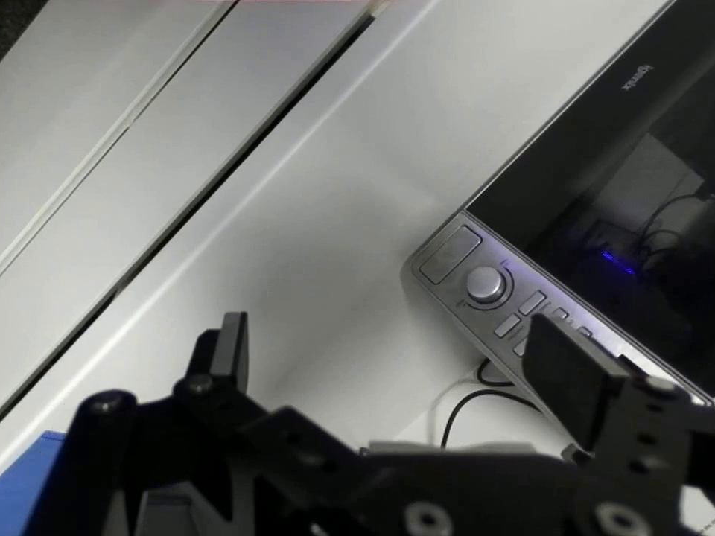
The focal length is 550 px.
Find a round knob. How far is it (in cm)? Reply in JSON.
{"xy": [485, 280], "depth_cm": 46.6}
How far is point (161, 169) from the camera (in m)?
0.513
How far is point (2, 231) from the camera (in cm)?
66.1
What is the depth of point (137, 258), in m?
0.479
